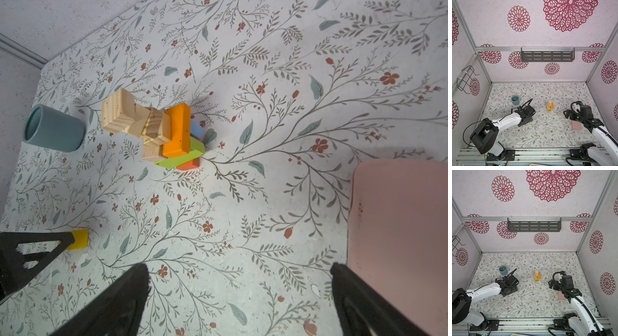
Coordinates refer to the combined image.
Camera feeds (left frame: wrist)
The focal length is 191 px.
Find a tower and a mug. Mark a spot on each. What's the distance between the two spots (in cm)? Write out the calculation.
Tower: pixel (158, 133), depth ≈ 21.1 cm
Mug: pixel (54, 128), depth ≈ 37.1 cm
Offset in the image plane ≈ 27.5 cm
Depth offset = 37.1 − 21.1 = 16.0 cm
Total distance = √(offset in the image plane² + depth offset²) = √(27.5² + 16.0²) = 31.8 cm
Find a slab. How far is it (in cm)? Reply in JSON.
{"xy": [409, 236], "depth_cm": 13.7}
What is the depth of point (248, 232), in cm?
22.1
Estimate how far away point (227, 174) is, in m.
0.25
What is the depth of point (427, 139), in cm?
17.0
